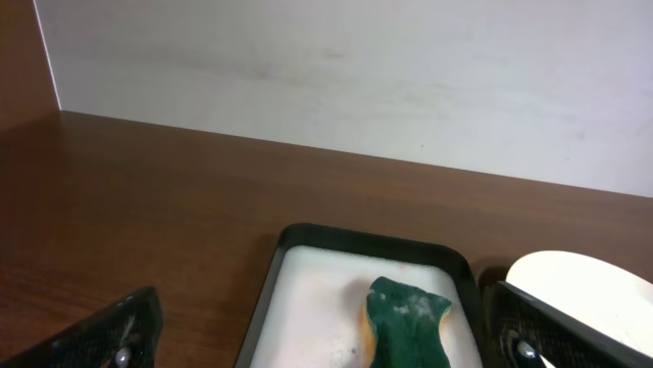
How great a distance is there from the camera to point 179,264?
0.322 metres

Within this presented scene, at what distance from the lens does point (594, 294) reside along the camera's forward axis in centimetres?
33.3

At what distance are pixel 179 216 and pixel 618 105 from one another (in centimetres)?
65.3

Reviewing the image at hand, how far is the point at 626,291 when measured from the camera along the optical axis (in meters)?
0.337

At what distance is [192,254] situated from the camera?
33.6 centimetres

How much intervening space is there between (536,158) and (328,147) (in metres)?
0.358

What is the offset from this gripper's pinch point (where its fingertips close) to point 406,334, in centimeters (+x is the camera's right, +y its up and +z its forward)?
(6.0, -7.9, 15.2)

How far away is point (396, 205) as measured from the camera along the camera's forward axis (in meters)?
0.457

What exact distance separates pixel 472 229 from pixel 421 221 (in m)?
0.066

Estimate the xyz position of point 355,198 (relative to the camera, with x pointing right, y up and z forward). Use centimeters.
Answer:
(3.8, -1.9, 46.2)

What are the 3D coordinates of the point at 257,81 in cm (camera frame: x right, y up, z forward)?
(-12.0, 17.5, 56.0)

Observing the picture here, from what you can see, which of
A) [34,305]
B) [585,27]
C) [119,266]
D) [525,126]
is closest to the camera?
[34,305]

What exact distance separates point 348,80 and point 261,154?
187 millimetres

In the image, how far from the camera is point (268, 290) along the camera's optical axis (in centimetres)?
29.1

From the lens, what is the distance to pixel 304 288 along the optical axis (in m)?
0.305

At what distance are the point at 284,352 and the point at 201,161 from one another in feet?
1.139

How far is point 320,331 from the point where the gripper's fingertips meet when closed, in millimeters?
192

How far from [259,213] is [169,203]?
0.110 metres

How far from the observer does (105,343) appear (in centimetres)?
7.3

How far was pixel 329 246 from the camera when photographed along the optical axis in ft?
1.150

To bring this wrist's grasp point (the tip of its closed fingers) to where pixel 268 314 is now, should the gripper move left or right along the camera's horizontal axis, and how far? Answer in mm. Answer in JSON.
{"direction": "left", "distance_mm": 49}

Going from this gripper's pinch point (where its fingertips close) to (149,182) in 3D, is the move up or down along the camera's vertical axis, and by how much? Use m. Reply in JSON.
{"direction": "up", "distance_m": 0.037}

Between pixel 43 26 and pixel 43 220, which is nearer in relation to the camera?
pixel 43 220

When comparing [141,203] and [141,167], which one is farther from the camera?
[141,167]

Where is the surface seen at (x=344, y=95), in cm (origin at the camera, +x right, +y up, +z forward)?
(2.7, 14.8, 55.2)

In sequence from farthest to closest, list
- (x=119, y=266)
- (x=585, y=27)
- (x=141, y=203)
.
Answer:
(x=585, y=27), (x=141, y=203), (x=119, y=266)

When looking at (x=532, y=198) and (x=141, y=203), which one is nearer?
(x=141, y=203)
